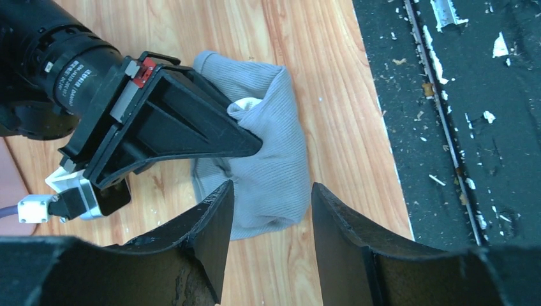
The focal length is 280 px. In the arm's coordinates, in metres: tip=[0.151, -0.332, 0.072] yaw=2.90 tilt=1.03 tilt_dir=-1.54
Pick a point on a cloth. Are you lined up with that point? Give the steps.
Cloth: pixel (269, 175)
Where the gripper would land, going straight down: (298, 186)
Error right in the picture ≈ -0.019 m
Error up in the picture ≈ 0.008 m
Picture right, in the arm's axes = (cos(yaw), sin(yaw)) = (cos(2.90), sin(2.90)) = (-0.971, 0.239)
Picture up, in the arm's axes = (-sin(yaw), cos(yaw)) = (-0.239, -0.971)
Move = error right · picture right + error up · picture up = -0.019 · (-0.971, 0.239) + 0.008 · (-0.239, -0.971) = (0.017, -0.012) m
Target = tip + move = (0.151, -0.332) + (0.017, -0.012) = (0.168, -0.344) m
Length of the move = √(0.017² + (-0.012)²) = 0.021 m
Lined up (within 0.02 m)? 0.021 ≥ 0.02, so no
